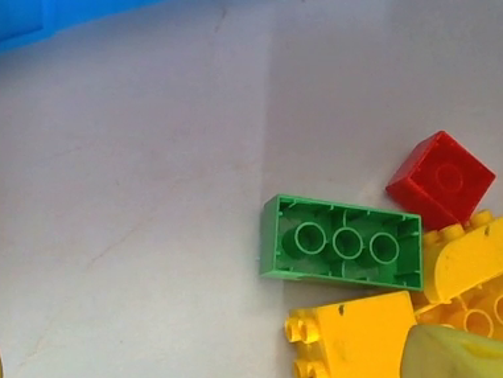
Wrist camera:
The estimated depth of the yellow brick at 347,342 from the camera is 190 millimetres.
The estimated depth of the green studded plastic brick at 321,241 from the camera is 212 millimetres.
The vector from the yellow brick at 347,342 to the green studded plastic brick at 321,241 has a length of 41 millimetres.
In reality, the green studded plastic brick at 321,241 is 33 millimetres wide.
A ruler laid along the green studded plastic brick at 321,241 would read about 66 millimetres.
